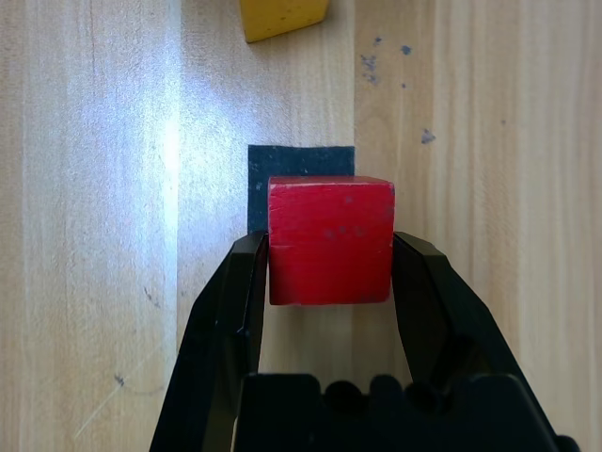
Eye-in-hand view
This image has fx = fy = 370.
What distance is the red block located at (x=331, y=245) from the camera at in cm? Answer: Depth: 11.4 cm.
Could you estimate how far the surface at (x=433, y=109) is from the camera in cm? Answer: It's roughly 17.3 cm from the lens.
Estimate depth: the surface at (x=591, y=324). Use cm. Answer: It's roughly 17.6 cm from the lens.
